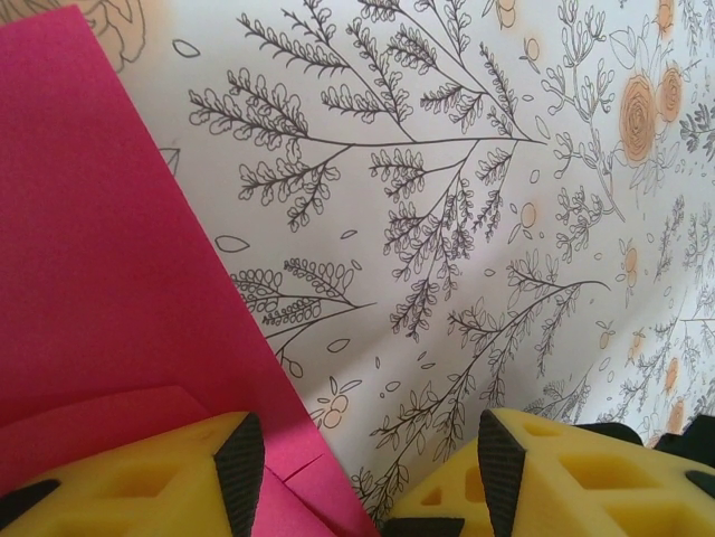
In the camera picture, the jaws need to travel toward the paper at column 120, row 297 by going up.
The left/right displacement of the paper at column 120, row 297 relative to the tool tip is 4.3 cm left.
